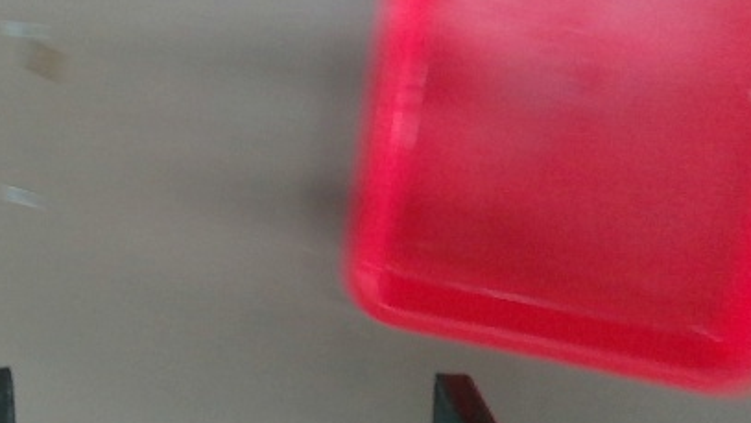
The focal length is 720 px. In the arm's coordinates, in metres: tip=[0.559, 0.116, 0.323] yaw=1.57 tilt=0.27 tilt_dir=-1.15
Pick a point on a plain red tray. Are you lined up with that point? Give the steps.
Plain red tray: at (607, 170)
Spot straight below the gripper: (371, 120)
Error right in the image: about 0.147 m
Error up in the image: about -0.032 m
Image right, in the arm's axes = (cos(yaw), sin(yaw)) = (cos(1.57), sin(1.57)) = (0.001, 1.000)
Image up, in the arm's axes = (-sin(yaw), cos(yaw)) = (-1.000, 0.001)
Move = error right * image right + error up * image up = 0.147 * (0.001, 1.000) + (-0.032) * (-1.000, 0.001) = (0.032, 0.147) m
Target = tip + move = (0.559, 0.116) + (0.032, 0.147) = (0.591, 0.263) m
Length of the move = sqrt(0.032^2 + 0.147^2) = 0.150 m
Lined up (within 0.02 m)? 0.150 >= 0.02, so no
